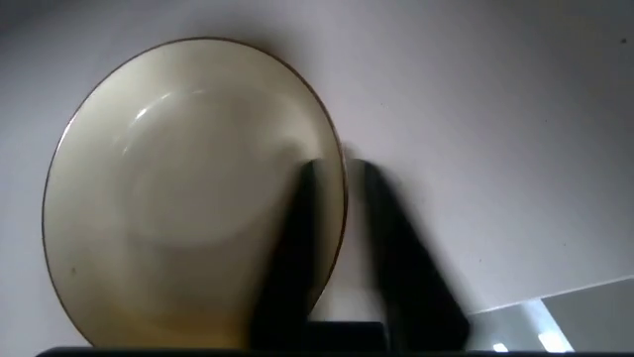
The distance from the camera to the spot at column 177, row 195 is 15.9 cm.
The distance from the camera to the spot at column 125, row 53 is 17.3 cm.
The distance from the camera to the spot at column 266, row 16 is 16.0 cm.
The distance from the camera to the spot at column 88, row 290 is 14.3 cm.
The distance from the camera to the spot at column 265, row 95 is 14.7 cm.
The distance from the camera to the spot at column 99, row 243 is 15.4 cm.
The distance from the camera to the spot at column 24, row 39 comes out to 18.9 cm.
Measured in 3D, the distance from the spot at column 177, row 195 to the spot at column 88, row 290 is 5.5 cm.
